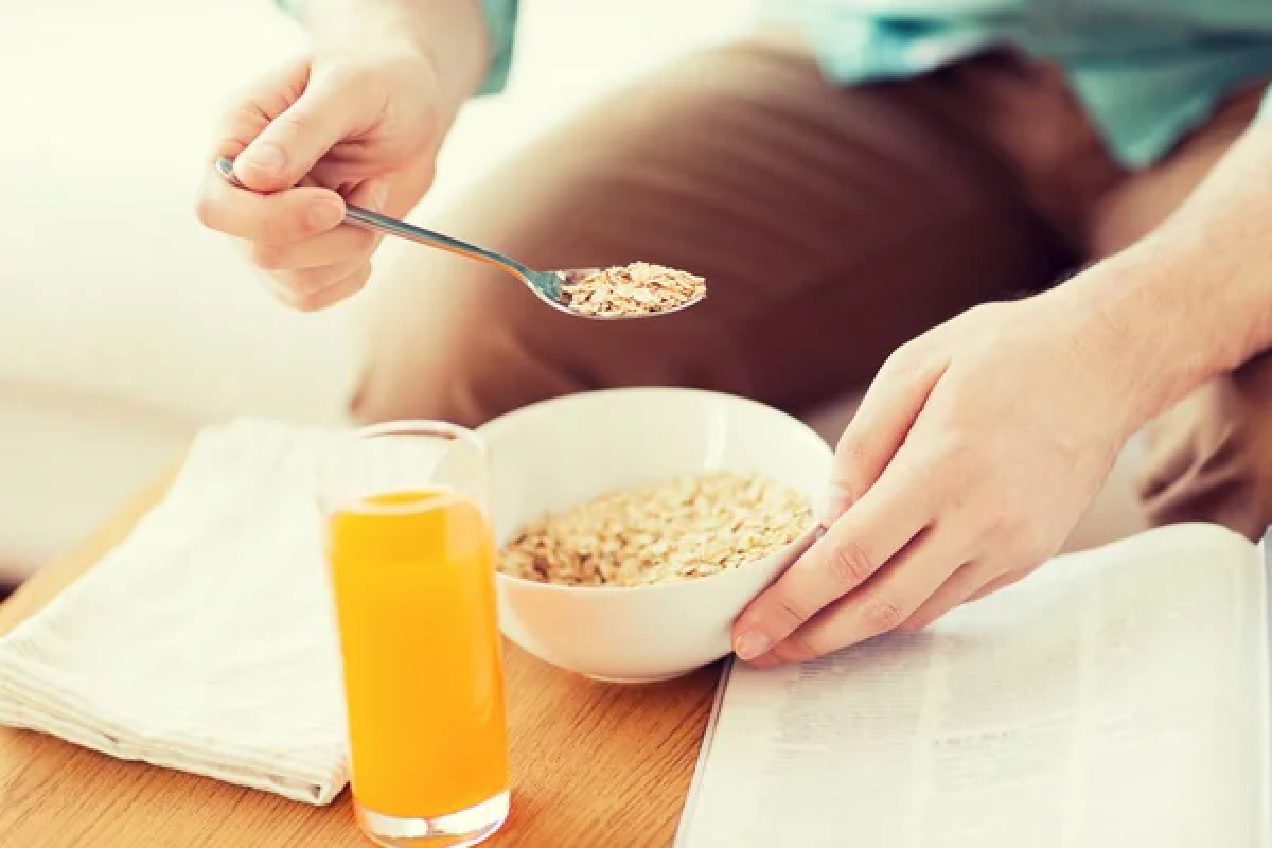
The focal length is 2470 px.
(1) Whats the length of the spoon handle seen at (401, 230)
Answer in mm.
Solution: 119
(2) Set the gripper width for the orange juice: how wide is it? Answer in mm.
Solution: 49
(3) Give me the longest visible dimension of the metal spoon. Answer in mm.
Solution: 182
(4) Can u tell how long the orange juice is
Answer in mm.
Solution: 103
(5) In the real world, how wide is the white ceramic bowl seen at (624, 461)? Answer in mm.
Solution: 124
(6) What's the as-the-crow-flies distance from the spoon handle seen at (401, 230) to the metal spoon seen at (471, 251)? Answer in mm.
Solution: 29
